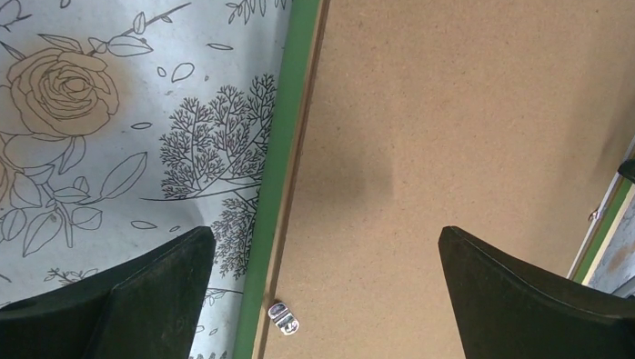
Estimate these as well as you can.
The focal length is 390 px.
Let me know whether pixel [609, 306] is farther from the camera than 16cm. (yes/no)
no

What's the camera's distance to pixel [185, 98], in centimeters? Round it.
The distance between the lens and pixel [185, 98] is 13cm.

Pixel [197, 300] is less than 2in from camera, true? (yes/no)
no

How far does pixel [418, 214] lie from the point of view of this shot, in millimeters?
Measured from the camera, pixel [418, 214] is 188mm away.

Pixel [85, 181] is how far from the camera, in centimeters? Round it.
Pixel [85, 181] lies at roughly 13cm from the camera.

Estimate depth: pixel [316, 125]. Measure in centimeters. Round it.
Pixel [316, 125] has a depth from the camera of 14cm.

